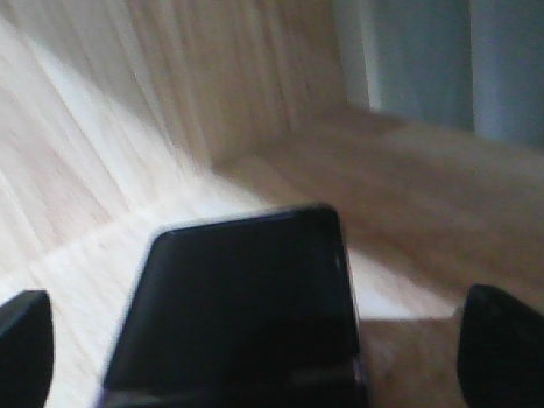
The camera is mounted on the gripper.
Which of the point at <193, 77> and the phone located at <237, 332> is at the front, depth-wise?
the phone located at <237, 332>
distance from camera to the point at <378, 340>?
about 16.8 centimetres
Find the distance between the point at <190, 363> and the camera.
about 13.5 centimetres
How far is the phone located at <237, 332> to the point at <90, 167>?
about 12.9 centimetres
Is the point at <336, 127> less than 10 centimetres from the camera?
no
Does the gap between the lens and the point at <76, 169> exceed 30 centimetres?
no
Please report the distance between the lens and the point at <105, 25>.
about 22.8 centimetres
In this photo, does the point at <90, 167> lie less than 40 centimetres from the point the shot was taken from?
yes
